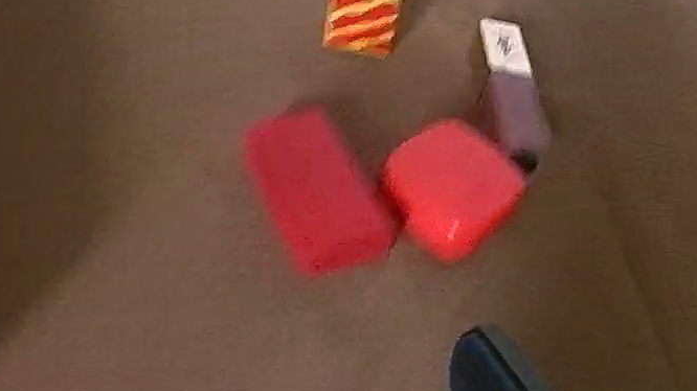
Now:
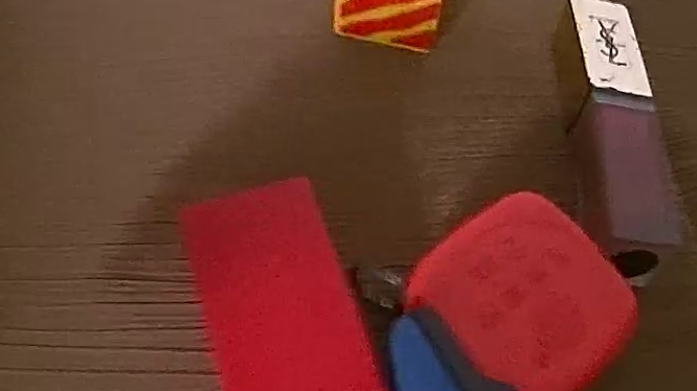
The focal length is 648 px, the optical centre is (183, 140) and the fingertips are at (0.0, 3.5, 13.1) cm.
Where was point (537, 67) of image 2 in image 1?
[459, 66]
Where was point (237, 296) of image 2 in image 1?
[279, 170]
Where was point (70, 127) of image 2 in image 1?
[144, 91]
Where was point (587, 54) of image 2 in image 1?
[489, 52]
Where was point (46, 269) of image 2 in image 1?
[139, 170]
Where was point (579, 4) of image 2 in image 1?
[485, 24]
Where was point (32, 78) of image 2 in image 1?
[111, 62]
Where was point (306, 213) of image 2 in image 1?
[322, 126]
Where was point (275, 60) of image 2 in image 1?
[284, 58]
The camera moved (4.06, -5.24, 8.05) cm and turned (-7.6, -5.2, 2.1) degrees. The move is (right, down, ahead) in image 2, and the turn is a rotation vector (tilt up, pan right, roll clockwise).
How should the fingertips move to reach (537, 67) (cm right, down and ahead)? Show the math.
In image 1: (459, 66)
Lens distortion: large, but it mostly cancels out here
With the camera's turn undone = (459, 66) rotated by (7.6, 5.2, -2.1) degrees = (535, -40)
Disparity in y = -40 − 67 = -107 px
Pixels from centre = -40 − 140 = -180 px
Depth = (focal length × move down − pixels from centre × move ahead) ÷ disparity = (648 × (-5.24) − (-180) × 8.05) ÷ (-107) = (-3395.52 − (-1449)) ÷ (-107) = -1946.52 ÷ (-107) = 18.2 cm
Right of the camera ≈ 11.2 cm
Down from the camera ≈ -2.3 cm
From the fingertips = (right, down, depth) − fingertips = (11.2, -2.3, 18.2) − (0.0, 3.5, 13.1) = (11.2, -5.8, 5.1) cm
Between the fingers? no
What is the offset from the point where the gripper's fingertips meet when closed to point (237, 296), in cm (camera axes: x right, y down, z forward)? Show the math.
In image 1: (279, 170)
Lens distortion: small
With the camera's turn undone = (279, 170) rotated by (7.6, 5.2, -2.1) degrees = (340, 79)
Disparity in y = 79 − 296 = -217 px
Pixels from centre = 79 − 140 = -61 px
Depth = (focal length × move down − pixels from centre × move ahead) ÷ disparity = (648 × (-5.24) − (-61) × 8.05) ÷ (-217) = (-3395.52 − (-491.05)) ÷ (-217) = -2904.47 ÷ (-217) = 13.4 cm
Right of the camera = (x − centre x) × depth ÷ focal length = (237 − 183) × 13.4 ÷ 648 = 1.1 cm
Down from the camera = (y − centre y) × depth ÷ focal length = (296 − 140) × 13.4 ÷ 648 = 3.2 cm
From the fingertips = (right, down, depth) − fingertips = (1.1, 3.2, 13.4) − (0.0, 3.5, 13.1) = (1.1, -0.3, 0.3) cm
Between the fingers? yes
